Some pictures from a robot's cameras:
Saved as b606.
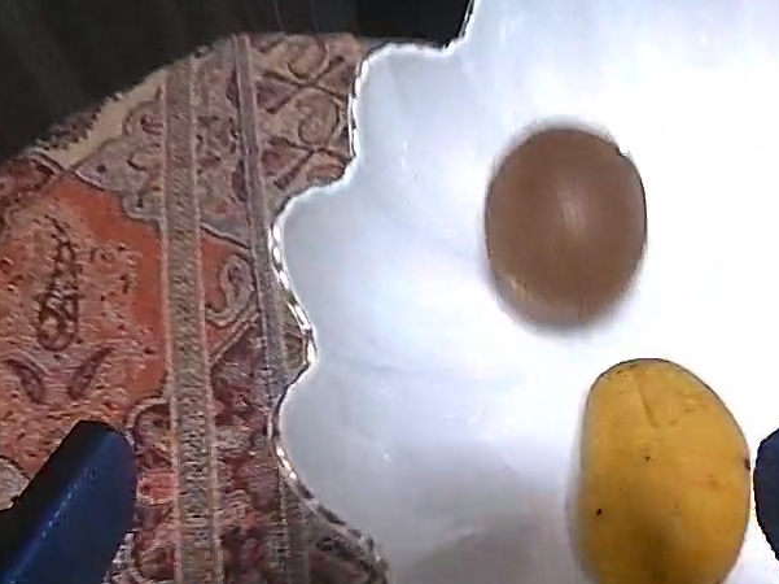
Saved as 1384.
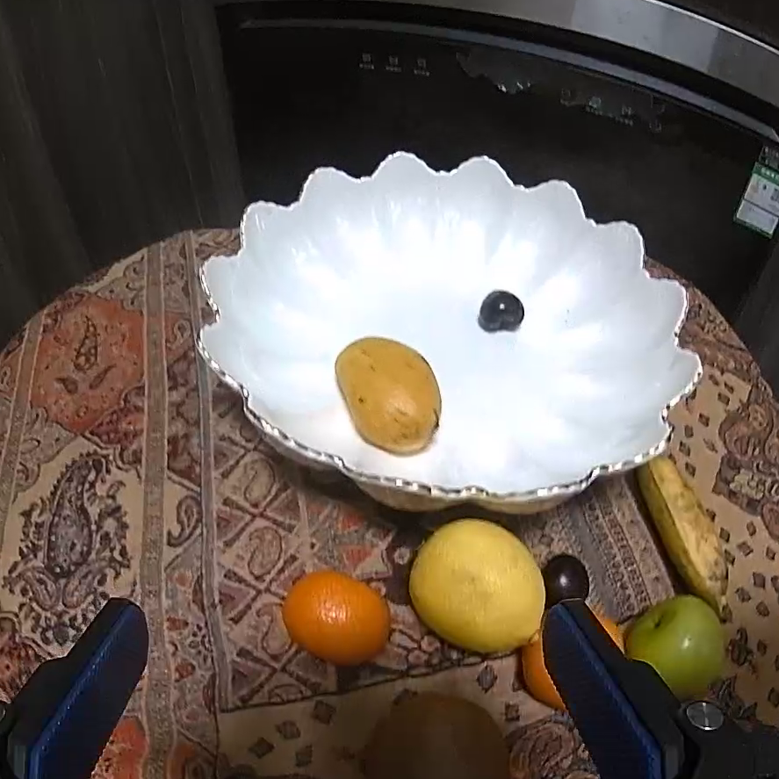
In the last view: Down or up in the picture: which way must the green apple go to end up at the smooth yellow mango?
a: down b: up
b
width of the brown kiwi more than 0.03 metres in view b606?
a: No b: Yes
b
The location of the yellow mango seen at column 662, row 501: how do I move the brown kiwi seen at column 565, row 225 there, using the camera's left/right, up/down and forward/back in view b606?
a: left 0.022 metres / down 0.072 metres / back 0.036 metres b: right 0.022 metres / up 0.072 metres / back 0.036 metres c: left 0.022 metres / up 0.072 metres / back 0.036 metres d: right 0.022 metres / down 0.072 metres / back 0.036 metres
d
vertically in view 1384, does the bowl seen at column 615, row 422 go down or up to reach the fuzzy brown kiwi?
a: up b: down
b
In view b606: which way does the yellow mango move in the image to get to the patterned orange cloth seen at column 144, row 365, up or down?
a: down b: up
b
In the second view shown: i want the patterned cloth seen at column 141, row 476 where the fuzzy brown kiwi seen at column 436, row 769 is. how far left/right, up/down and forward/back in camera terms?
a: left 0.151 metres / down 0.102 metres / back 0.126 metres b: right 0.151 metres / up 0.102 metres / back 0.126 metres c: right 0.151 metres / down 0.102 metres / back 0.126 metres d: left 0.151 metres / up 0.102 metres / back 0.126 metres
c
